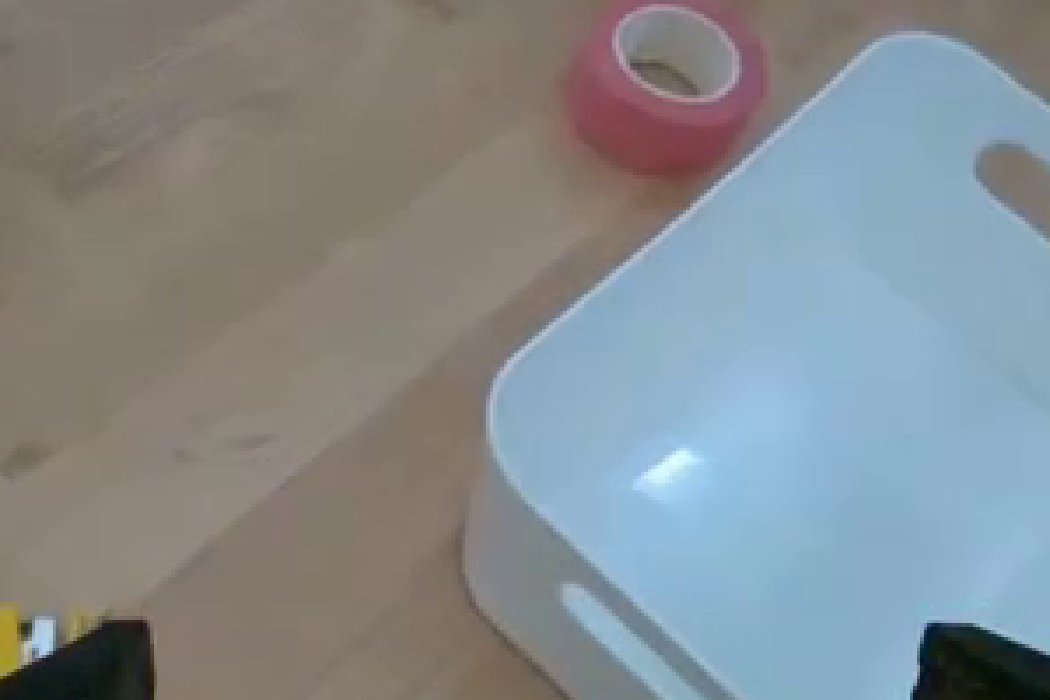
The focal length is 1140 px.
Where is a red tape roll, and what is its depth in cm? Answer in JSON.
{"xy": [670, 64], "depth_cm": 38.2}
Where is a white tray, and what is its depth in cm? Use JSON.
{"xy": [855, 432], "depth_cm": 34.4}
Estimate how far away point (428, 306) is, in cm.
34.2
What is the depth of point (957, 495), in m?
0.340
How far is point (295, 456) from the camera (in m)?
0.314
